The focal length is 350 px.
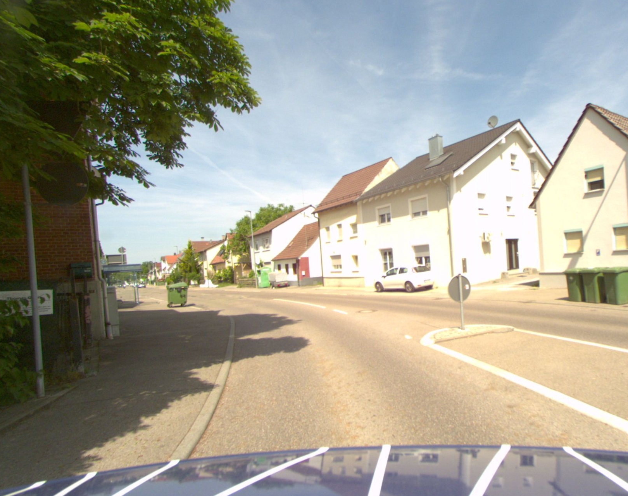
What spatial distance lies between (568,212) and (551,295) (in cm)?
351

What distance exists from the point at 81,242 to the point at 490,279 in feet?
58.3

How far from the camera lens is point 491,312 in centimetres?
1038

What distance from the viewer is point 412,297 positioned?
16.6 metres

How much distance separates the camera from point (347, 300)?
18108 mm

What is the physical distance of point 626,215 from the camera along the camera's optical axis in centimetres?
1069

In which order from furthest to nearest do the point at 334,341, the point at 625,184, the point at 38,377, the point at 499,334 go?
the point at 625,184 → the point at 334,341 → the point at 499,334 → the point at 38,377

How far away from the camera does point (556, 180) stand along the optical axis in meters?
13.1

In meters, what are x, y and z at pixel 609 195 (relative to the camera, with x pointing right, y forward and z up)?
(10.94, 11.23, 2.03)

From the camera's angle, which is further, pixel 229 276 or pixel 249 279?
pixel 229 276

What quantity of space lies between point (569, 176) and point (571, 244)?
2.74 m

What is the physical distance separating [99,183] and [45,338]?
2.41 meters

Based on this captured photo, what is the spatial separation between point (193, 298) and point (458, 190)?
77.5ft

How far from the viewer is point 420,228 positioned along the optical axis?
1989 cm

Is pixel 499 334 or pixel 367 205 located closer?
pixel 499 334

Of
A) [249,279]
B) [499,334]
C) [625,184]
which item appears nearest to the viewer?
[499,334]

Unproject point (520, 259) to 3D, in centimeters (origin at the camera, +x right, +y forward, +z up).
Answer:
(1314, 2018, -67)

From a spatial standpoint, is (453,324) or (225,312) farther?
(225,312)

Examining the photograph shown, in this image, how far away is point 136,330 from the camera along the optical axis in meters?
14.0

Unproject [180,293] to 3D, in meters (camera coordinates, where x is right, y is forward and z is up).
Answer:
(-7.57, 23.08, -2.81)

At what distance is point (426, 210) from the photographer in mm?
19593

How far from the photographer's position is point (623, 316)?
7.77 metres

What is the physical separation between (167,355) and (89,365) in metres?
1.30
